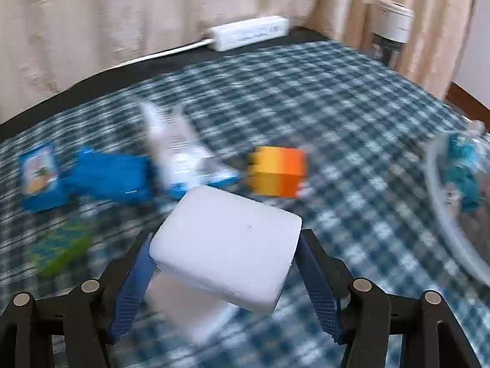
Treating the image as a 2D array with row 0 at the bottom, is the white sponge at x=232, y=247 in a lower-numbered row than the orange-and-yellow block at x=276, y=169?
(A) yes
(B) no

(A)

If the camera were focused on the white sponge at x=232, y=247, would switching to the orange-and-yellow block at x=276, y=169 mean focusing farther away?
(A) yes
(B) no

(A)

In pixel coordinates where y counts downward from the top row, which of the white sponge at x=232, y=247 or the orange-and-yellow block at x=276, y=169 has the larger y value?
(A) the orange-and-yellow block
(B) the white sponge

(B)

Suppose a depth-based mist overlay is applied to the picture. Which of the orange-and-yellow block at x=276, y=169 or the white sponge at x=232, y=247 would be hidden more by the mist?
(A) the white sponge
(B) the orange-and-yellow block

(B)

